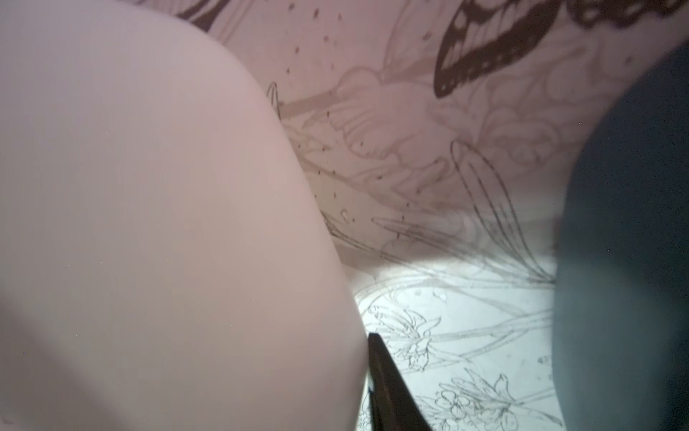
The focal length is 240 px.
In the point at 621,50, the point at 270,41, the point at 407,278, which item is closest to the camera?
the point at 621,50

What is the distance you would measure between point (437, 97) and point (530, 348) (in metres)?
0.107

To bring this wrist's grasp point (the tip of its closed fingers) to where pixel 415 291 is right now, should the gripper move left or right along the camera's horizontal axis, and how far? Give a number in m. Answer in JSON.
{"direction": "right", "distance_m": 0.035}

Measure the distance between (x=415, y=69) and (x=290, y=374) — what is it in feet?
0.318

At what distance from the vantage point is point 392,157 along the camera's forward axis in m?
0.092

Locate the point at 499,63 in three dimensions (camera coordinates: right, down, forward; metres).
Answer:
(0.046, -0.040, 0.070)

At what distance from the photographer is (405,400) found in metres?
0.065

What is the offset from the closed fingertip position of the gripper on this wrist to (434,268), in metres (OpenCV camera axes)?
(0.041, -0.027, 0.010)

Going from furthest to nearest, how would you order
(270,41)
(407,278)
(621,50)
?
(407,278)
(270,41)
(621,50)

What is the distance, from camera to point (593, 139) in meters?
0.069

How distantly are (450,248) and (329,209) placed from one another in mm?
53

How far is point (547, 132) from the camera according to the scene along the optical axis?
0.073 m

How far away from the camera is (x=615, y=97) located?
64 millimetres

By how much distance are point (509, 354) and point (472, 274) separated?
0.143 feet

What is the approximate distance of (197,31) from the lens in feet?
0.317

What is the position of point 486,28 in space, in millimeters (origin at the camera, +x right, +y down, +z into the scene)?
(41, -48, 68)

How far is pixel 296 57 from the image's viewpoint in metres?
0.089

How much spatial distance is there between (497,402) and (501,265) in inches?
3.20

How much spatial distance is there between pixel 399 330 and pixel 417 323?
1.2cm

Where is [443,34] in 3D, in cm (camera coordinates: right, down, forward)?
(3.1, -4.9, 7.2)

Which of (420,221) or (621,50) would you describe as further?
(420,221)

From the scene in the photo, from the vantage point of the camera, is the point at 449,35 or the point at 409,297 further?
the point at 409,297

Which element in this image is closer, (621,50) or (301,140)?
(621,50)

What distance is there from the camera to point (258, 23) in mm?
89

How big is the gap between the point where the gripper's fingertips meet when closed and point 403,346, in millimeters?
53

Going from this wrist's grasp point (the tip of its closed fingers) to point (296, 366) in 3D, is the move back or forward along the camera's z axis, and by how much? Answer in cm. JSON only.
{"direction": "back", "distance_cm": 1.8}

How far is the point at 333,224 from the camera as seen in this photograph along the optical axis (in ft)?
0.374
